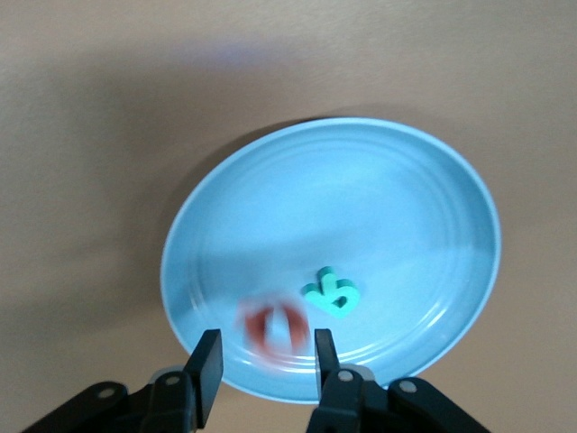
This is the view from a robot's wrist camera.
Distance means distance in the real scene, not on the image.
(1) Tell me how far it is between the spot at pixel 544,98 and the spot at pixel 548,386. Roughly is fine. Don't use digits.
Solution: Twenty-six centimetres.
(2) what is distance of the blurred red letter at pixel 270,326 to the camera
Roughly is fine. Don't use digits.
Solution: Twenty-three centimetres.
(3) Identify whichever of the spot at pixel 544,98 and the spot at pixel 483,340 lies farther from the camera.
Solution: The spot at pixel 483,340.
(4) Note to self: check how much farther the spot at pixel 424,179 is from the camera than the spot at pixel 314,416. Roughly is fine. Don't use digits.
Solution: Eleven centimetres.
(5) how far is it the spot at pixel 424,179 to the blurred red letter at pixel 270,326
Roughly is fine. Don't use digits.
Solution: Thirteen centimetres.
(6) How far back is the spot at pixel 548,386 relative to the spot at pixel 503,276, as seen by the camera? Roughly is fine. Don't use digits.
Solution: Six centimetres.
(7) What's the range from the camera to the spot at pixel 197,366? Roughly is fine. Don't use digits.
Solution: Thirteen centimetres.
